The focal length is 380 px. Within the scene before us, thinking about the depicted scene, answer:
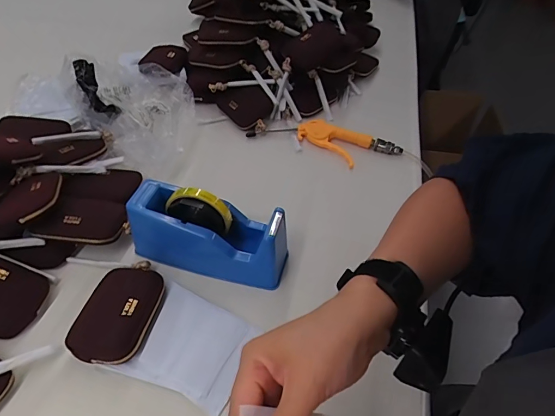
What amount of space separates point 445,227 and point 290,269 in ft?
0.805

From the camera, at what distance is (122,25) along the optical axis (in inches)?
51.24

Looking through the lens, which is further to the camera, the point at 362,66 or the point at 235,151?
the point at 362,66

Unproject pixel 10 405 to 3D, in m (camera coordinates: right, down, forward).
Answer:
(-0.272, 0.201, 0.384)

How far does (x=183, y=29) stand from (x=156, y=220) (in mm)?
892

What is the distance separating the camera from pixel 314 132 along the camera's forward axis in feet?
2.322

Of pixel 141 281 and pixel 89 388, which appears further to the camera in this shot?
pixel 141 281

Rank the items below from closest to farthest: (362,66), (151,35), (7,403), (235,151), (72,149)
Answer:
(7,403), (72,149), (235,151), (362,66), (151,35)

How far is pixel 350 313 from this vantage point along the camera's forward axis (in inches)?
10.23

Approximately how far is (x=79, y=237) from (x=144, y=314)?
148 mm

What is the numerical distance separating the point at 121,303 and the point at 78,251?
0.133 m

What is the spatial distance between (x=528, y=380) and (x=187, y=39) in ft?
3.256

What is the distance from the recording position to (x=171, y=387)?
40.5 cm

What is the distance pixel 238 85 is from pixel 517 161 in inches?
21.57

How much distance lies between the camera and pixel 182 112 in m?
0.717

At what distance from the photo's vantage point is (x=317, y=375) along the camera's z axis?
233 mm

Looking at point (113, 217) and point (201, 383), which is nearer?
point (201, 383)

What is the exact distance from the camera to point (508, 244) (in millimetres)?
307

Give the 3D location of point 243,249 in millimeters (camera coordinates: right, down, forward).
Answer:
(-45, 55, 507)

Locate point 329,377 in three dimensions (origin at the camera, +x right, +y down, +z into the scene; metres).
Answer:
(0.032, 0.105, 0.234)

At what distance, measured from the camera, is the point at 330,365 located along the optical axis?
0.777ft

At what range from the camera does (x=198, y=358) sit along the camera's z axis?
0.427m

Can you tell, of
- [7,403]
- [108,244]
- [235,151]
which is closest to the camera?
[7,403]
